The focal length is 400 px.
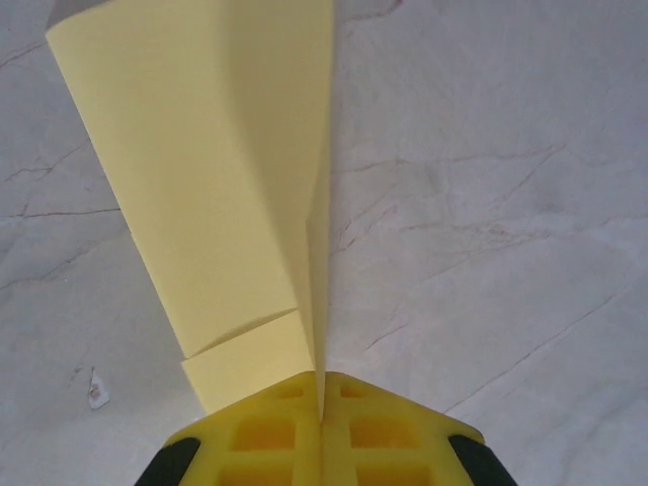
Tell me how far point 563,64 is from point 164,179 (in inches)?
6.44

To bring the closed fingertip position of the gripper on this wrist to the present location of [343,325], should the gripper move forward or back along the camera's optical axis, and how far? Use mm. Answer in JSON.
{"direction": "forward", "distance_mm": 42}

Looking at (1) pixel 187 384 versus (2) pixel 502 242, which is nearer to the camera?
(1) pixel 187 384

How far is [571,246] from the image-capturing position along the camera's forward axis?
164 mm

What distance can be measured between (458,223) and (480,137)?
0.035 metres

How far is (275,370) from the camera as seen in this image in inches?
4.96

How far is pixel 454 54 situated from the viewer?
0.483 ft

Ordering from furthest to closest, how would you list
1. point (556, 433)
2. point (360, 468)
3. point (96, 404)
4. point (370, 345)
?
point (556, 433) → point (370, 345) → point (96, 404) → point (360, 468)

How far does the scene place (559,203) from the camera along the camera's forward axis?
16.2cm

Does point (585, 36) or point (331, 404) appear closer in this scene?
point (331, 404)

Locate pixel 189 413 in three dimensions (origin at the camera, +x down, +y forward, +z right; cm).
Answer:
(5.1, 12.0, -3.9)

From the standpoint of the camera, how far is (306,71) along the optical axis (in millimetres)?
130

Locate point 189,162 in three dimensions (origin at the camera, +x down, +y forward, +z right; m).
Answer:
(-0.024, 0.118, -0.038)

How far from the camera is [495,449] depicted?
6.02 inches

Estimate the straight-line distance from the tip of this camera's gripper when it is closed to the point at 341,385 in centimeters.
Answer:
1.2

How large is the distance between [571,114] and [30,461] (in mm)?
224

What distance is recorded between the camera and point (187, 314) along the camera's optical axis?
0.391 feet

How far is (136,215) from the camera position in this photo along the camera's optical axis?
114mm

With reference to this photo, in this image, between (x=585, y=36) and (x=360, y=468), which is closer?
(x=360, y=468)

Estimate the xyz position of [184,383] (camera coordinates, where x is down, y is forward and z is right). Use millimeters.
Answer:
(42, 120, -40)

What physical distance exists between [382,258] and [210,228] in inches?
2.31

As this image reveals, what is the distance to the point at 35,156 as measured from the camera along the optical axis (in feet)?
0.354

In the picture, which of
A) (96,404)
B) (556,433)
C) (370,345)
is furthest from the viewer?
(556,433)

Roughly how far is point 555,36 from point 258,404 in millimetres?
181

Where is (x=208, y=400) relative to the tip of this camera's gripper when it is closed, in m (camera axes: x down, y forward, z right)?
(0.013, 0.028, -0.035)

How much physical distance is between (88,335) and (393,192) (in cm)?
10.5

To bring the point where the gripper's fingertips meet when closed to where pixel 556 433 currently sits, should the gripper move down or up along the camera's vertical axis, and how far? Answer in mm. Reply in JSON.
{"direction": "down", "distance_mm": 43}
